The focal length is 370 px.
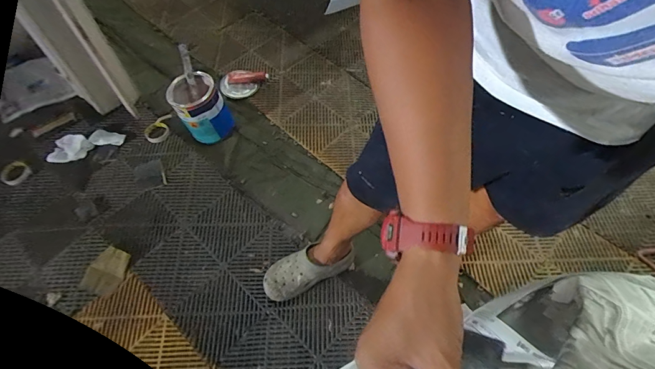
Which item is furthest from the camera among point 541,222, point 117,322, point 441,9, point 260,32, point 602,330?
point 260,32

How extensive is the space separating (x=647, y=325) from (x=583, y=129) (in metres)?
0.218

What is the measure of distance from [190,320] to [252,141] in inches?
25.71

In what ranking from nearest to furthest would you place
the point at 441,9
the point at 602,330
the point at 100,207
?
1. the point at 441,9
2. the point at 602,330
3. the point at 100,207

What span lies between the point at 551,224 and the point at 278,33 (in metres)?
1.544

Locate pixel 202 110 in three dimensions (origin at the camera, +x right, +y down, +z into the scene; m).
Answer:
(-0.424, -0.253, 1.259)

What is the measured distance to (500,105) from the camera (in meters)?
0.470

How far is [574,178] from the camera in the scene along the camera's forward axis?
0.520 meters

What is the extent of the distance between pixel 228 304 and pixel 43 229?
63.8 centimetres

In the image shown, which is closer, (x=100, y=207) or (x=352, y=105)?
(x=100, y=207)

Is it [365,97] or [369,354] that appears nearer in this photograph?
[369,354]

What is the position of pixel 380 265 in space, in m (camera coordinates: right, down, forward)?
(0.168, 0.255, 1.171)

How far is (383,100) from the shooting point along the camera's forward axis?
0.310 m

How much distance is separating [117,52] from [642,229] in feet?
6.356

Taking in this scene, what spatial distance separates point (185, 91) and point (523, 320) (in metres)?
1.261

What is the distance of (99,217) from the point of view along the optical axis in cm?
119.4

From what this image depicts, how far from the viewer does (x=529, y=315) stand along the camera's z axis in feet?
1.298

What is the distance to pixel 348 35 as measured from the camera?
1713 millimetres

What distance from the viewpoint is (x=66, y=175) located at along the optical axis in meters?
1.270

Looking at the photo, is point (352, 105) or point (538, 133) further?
point (352, 105)

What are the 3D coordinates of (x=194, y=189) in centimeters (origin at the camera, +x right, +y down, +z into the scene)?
(-46.0, 1.6, 128.3)

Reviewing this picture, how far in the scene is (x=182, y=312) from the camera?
1064mm

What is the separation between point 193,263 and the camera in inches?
45.24
